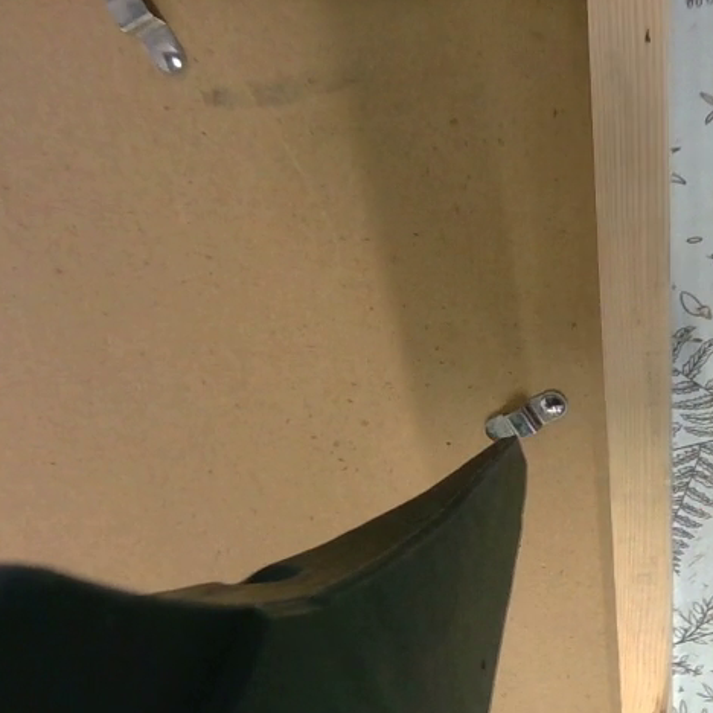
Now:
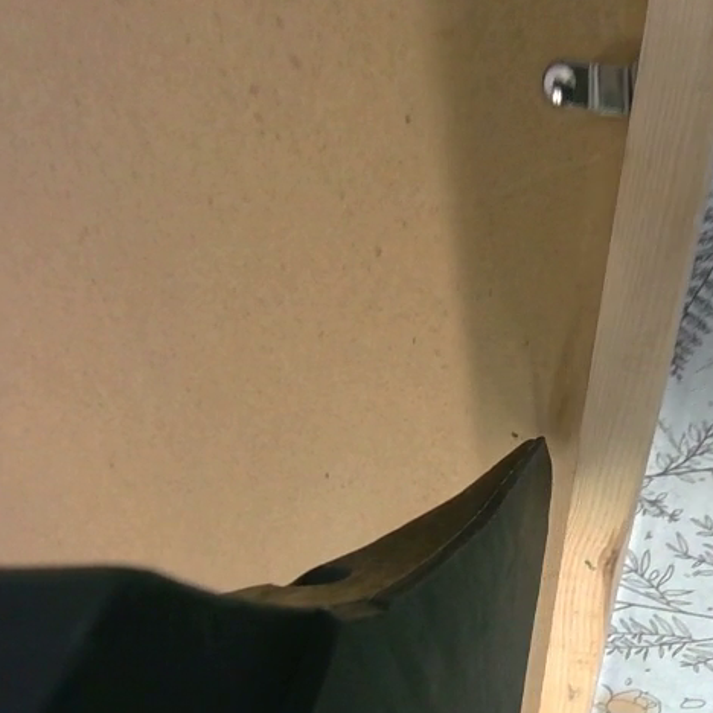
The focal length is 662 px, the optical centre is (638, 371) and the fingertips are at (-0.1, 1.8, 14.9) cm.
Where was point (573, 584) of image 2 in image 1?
out of view
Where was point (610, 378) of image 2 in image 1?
[625, 590]
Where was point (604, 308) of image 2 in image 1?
[616, 547]
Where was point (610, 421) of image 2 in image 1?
[632, 619]
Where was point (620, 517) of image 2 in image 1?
[660, 685]
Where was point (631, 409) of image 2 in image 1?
[651, 611]
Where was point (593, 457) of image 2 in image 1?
[625, 647]
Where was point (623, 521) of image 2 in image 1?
[663, 688]
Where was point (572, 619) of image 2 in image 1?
out of view
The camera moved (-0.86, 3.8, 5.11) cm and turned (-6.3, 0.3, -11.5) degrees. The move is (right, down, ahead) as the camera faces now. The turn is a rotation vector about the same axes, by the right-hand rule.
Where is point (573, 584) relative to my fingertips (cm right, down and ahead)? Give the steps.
Match in image 1: out of view, so can't triangulate
Depth ≈ 17.5 cm
Right of the camera = (x - centre x) × depth / focal length = (573 - 638) × 17.5 / 662 = -1.7 cm
Down from the camera = (y - centre y) × depth / focal length = (584 - 371) × 17.5 / 662 = 5.6 cm
Offset = (right, down, depth) - fingertips = (-1.7, 5.6, 17.5) - (-0.1, 1.8, 14.9) = (-1.6, 3.8, 2.6) cm
Between the fingers? no
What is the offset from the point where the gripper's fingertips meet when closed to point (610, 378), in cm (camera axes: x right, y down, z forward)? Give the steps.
Match in image 1: (625, 590)
Lens distortion: small
Corrected for the turn = (625, 590) rotated by (6.3, -0.3, 11.5) degrees = (587, 505)
Disparity in y = 505 - 378 = 127 px
Pixels from centre = 505 - 371 = 134 px
Depth = (focal length × move down - pixels from centre × move ahead) / disparity = (662 × 3.8 - 134 × 5.11) / 127 = (2515.6 - 684.74) / 127 = 1830.86 / 127 = 14.4 cm
Right of the camera = (x - centre x) × depth / focal length = (610 - 638) × 14.4 / 662 = -0.6 cm
Down from the camera = (y - centre y) × depth / focal length = (378 - 371) × 14.4 / 662 = 0.2 cm
Offset = (right, down, depth) - fingertips = (-0.6, 0.2, 14.4) - (-0.1, 1.8, 14.9) = (-0.5, -1.6, -0.5) cm
Between the fingers? maybe
